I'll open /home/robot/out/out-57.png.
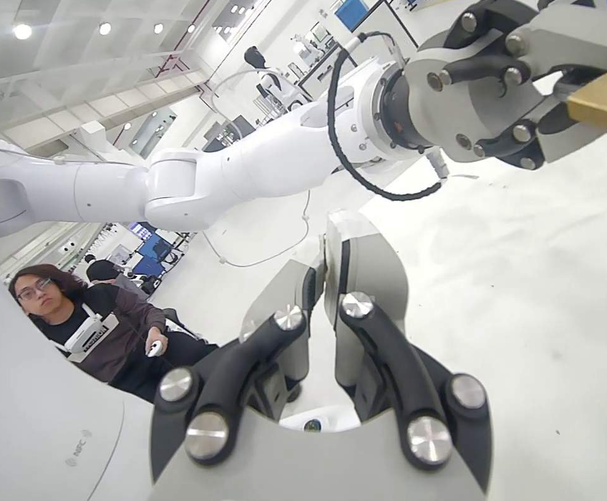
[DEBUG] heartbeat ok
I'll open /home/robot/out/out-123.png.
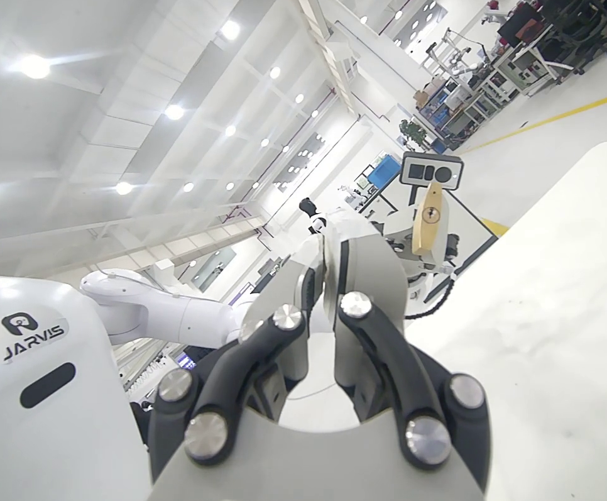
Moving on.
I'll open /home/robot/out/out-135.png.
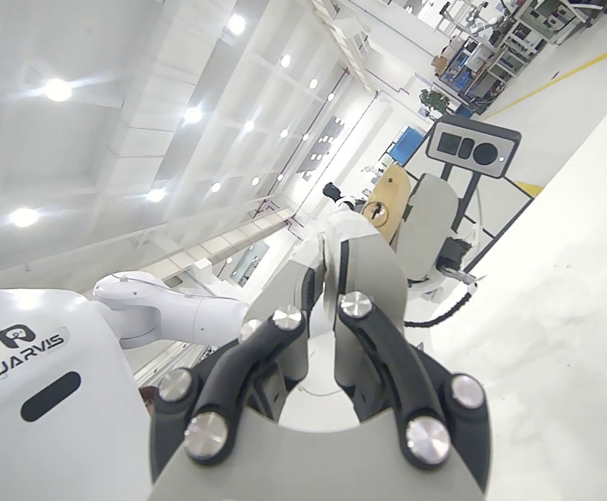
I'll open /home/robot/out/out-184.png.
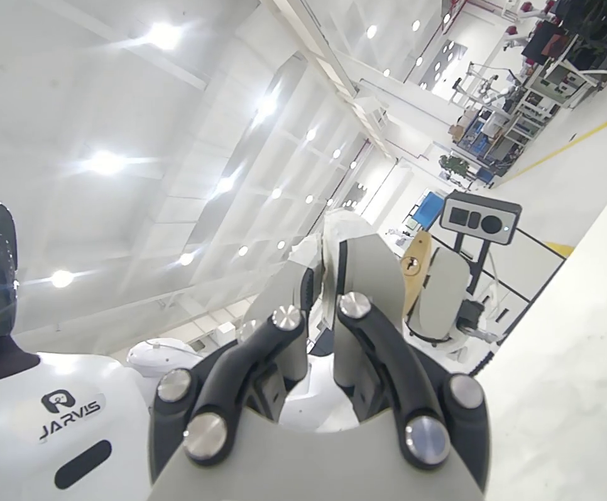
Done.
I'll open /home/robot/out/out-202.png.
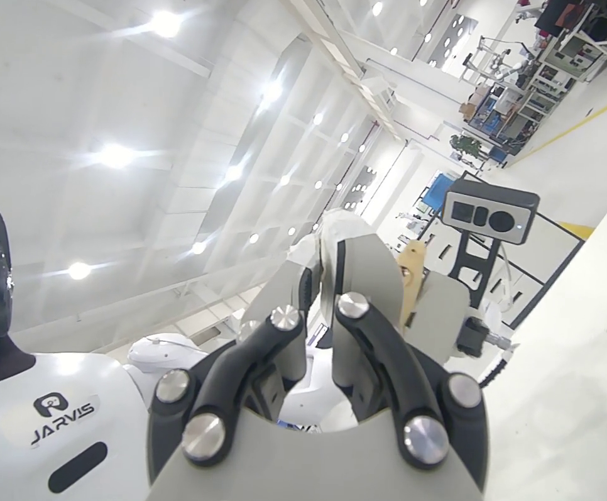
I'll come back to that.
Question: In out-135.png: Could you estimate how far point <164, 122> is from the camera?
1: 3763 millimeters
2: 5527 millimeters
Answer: 1: 3763 millimeters

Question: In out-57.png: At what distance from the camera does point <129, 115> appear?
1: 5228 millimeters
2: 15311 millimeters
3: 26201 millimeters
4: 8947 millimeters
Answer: 1: 5228 millimeters

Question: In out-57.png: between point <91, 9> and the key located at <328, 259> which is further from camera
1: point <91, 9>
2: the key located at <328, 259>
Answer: 1: point <91, 9>

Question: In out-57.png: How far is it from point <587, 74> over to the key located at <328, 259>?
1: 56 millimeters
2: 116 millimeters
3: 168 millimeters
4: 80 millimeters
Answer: 2: 116 millimeters

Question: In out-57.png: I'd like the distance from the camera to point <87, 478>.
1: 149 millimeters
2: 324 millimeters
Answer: 2: 324 millimeters

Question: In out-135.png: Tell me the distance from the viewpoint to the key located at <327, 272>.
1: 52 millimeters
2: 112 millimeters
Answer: 2: 112 millimeters

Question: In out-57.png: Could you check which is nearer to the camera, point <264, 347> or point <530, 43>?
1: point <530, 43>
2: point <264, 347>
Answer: 2: point <264, 347>

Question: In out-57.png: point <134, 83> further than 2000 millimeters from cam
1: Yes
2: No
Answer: 1: Yes

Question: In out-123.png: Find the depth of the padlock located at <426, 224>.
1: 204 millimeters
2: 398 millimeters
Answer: 1: 204 millimeters

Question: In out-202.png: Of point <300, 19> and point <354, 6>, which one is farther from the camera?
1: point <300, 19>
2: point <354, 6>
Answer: 2: point <354, 6>

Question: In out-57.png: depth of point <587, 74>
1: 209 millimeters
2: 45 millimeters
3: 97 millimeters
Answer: 3: 97 millimeters

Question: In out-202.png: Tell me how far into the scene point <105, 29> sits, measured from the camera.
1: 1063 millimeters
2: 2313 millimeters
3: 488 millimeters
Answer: 2: 2313 millimeters

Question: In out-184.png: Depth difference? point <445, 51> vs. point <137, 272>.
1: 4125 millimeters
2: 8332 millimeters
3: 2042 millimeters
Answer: 3: 2042 millimeters

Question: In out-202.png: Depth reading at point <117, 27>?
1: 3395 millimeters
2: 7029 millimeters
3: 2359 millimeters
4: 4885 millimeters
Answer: 3: 2359 millimeters

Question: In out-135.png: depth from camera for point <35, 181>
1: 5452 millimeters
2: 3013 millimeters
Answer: 2: 3013 millimeters

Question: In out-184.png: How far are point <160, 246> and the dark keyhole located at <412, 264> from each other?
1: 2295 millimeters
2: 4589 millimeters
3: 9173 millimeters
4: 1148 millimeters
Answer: 2: 4589 millimeters

